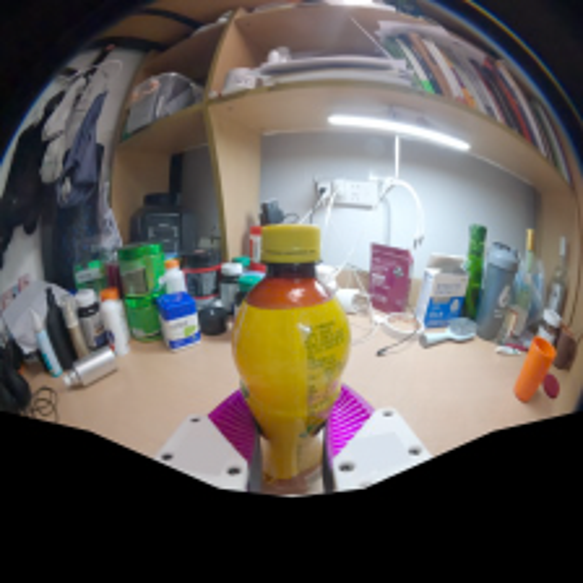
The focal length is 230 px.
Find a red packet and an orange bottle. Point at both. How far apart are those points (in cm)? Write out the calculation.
Red packet: pixel (391, 269), depth ~ 48.6 cm
Orange bottle: pixel (290, 337), depth ~ 7.6 cm
Offset across the image ~ 23.6 cm
Depth offset = 48.6 - 7.6 = 41.0 cm
Total distance = sqrt(offset across the image**2 + depth offset**2) = sqrt(23.6**2 + 41.0**2) = 47.3 cm
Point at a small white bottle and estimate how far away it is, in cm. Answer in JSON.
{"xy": [113, 308], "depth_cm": 28.9}
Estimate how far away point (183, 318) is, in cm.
34.0
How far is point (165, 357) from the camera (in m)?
0.33
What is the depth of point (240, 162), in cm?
47.6
